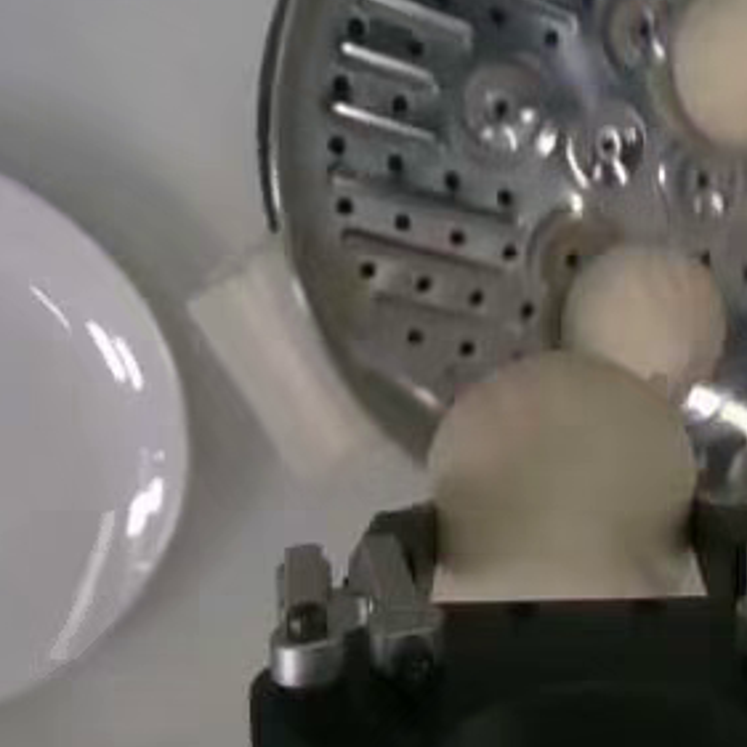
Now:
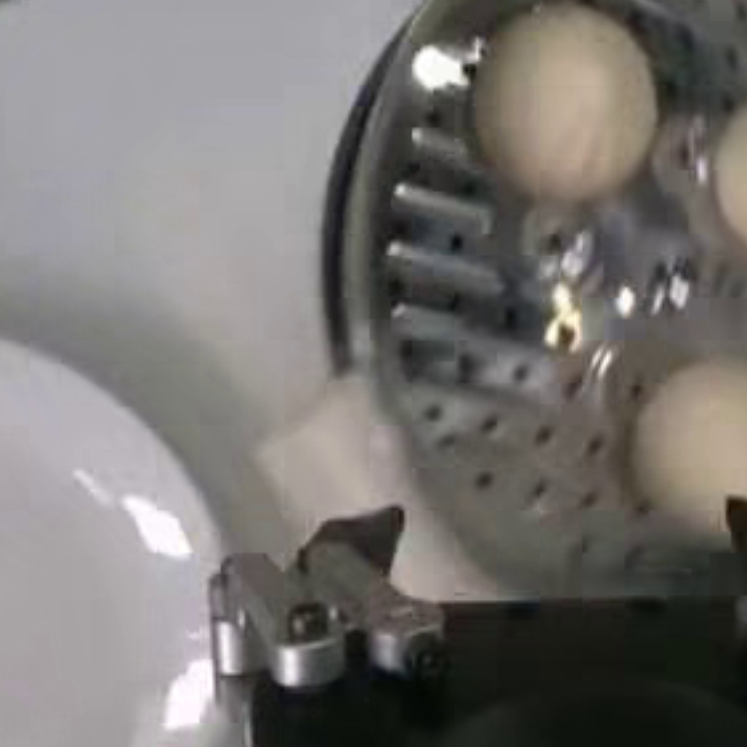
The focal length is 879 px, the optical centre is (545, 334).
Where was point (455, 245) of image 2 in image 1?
[398, 108]
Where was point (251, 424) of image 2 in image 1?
[200, 252]
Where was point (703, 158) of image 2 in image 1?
[661, 32]
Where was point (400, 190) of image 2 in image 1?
[345, 47]
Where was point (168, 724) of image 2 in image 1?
[126, 532]
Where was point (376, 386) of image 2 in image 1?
[296, 251]
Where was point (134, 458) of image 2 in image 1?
[92, 282]
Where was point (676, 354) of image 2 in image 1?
[615, 230]
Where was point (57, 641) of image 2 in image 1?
[25, 443]
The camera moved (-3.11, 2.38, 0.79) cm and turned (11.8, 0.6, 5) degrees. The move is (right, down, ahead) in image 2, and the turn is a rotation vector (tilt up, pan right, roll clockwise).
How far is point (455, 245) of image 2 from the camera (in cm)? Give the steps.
Match in image 1: (398, 108)
Lens distortion: small
Without the rotation = (398, 108) rotated by (-11.8, -0.6, -5) degrees = (382, 307)
Disparity in x = 382 - 455 = -73 px
Pixels from centre = 382 - 545 = -163 px
Depth = (focal length · move right - pixels from centre · move ahead) / disparity = (879 · (-3.11) - (-163) · 0.79) / (-73) = (-2733.69 - (-128.77)) / (-73) = -2604.92 / (-73) = 35.7 cm
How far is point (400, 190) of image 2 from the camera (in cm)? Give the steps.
Match in image 1: (345, 47)
Lens distortion: small
Without the rotation = (345, 47) rotated by (-11.8, -0.6, -5) degrees = (328, 254)
Disparity in x = 328 - 400 = -72 px
Pixels from centre = 328 - 545 = -217 px
Depth = (focal length · move right - pixels from centre · move ahead) / disparity = (879 · (-3.11) - (-217) · 0.79) / (-72) = (-2733.69 - (-171.43)) / (-72) = -2562.26 / (-72) = 35.6 cm
